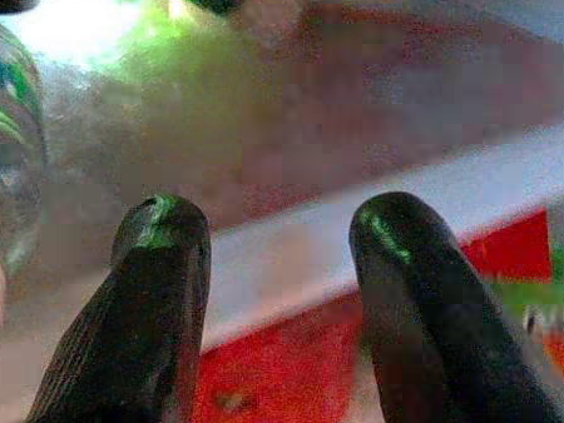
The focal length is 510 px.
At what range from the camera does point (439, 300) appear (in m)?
0.07

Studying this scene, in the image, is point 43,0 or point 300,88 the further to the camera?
point 43,0

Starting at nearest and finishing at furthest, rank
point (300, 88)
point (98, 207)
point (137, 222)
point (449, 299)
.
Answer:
point (449, 299)
point (137, 222)
point (98, 207)
point (300, 88)

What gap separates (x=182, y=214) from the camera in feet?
0.30

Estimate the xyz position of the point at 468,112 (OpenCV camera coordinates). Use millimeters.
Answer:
(92, -50, 260)

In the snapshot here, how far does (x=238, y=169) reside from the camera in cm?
20.1

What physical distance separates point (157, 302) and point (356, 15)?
1.092 ft

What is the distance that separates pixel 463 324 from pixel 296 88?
21.4 cm

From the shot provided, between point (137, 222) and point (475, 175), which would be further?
point (475, 175)

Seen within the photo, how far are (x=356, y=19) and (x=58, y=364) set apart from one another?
1.101 ft

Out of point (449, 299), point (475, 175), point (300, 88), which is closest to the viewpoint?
point (449, 299)

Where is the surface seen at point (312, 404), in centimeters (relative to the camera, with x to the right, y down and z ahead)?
(1.5, 10.0, 26.8)

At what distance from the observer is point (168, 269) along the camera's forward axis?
0.235 ft

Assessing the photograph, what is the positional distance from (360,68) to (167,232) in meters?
0.23

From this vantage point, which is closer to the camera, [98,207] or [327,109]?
[98,207]

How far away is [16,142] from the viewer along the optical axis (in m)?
0.15

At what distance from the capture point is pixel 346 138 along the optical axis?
0.23m

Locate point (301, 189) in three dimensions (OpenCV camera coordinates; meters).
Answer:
(0.007, -0.008, 0.196)

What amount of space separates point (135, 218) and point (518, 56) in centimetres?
29.8

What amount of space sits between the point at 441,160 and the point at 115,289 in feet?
0.60

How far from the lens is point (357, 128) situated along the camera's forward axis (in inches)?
9.36

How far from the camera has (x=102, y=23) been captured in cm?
30.9

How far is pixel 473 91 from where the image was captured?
0.28 meters
